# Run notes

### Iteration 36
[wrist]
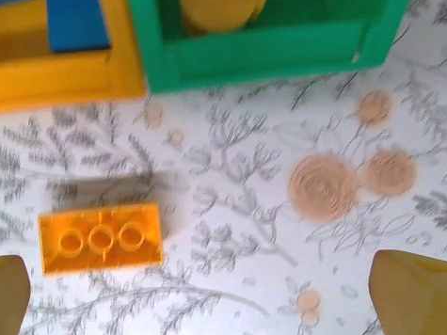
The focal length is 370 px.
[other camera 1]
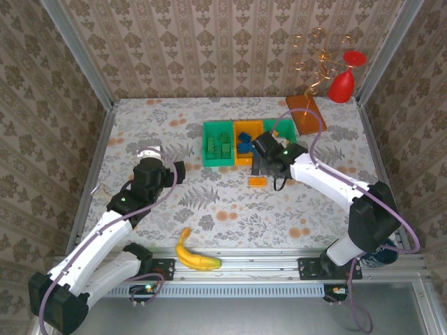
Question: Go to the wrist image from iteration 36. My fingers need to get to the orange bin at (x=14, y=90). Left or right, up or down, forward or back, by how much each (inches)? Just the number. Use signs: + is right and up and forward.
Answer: [-3.5, 0.6, 4.0]


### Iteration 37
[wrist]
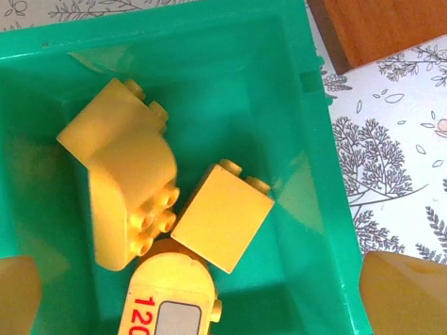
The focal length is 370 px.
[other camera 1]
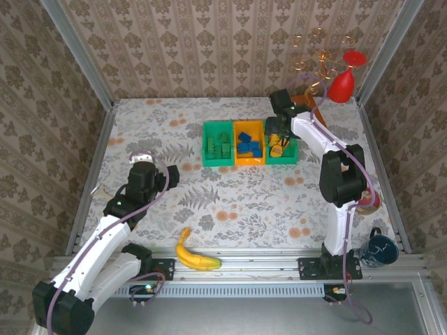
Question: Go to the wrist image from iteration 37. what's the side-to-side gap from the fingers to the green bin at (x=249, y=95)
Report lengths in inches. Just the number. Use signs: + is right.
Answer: 1.1

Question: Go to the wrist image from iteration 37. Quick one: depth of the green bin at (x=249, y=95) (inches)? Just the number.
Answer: 7.6

